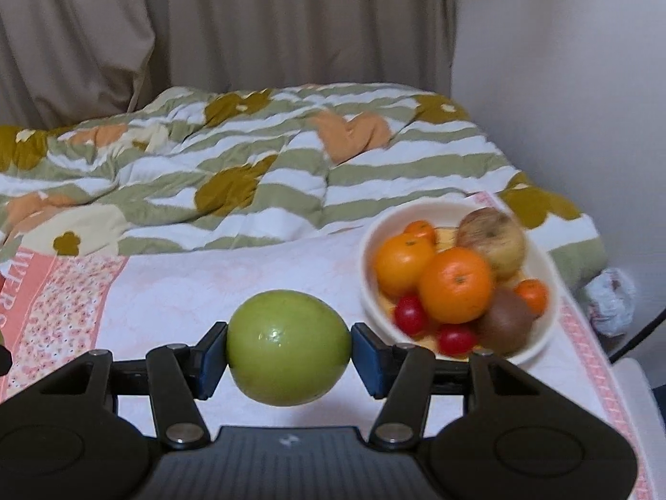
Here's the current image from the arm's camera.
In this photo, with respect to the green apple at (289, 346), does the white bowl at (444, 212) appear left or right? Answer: right
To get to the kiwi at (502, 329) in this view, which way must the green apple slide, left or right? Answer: right
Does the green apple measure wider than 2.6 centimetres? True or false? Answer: true
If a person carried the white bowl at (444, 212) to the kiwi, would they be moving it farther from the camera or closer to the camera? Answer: closer
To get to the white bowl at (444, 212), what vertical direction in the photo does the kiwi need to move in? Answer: up
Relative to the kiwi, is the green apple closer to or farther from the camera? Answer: closer
